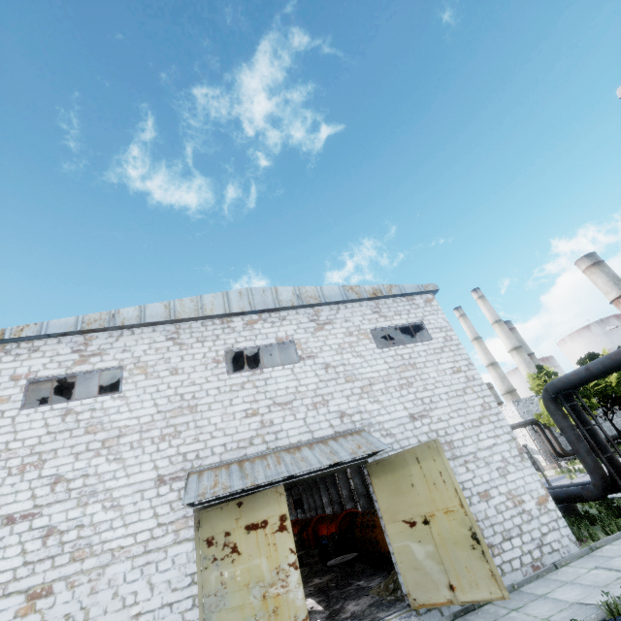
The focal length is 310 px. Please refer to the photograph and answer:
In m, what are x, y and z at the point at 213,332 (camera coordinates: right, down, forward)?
(-3.94, 0.89, 12.66)

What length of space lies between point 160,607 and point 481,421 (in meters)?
12.1

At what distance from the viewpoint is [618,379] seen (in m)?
33.4

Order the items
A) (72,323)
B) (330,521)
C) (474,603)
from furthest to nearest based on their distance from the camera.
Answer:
(330,521)
(72,323)
(474,603)

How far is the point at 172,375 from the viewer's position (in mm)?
11375

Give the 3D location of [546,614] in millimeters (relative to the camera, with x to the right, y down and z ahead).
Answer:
(5624, 7241, 7391)

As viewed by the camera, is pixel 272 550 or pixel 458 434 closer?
pixel 272 550

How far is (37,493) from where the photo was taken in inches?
347

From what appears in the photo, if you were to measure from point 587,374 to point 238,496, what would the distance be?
13870 mm

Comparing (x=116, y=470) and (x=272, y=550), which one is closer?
(x=272, y=550)

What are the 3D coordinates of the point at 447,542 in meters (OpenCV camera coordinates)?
(3.85, 6.52, 8.71)

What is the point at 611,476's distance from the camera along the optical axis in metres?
12.8

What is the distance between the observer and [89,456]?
31.2 ft

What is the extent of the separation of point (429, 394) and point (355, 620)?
25.3 feet

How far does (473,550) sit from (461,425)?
467 cm

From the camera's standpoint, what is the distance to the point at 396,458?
1019 centimetres

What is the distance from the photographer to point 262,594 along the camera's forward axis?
7809 millimetres

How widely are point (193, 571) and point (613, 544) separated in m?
13.2

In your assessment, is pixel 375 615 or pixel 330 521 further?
pixel 330 521

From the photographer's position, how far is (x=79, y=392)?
48.3ft

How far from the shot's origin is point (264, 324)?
1330 centimetres

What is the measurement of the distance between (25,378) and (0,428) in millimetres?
1601

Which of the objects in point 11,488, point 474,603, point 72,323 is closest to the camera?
point 474,603
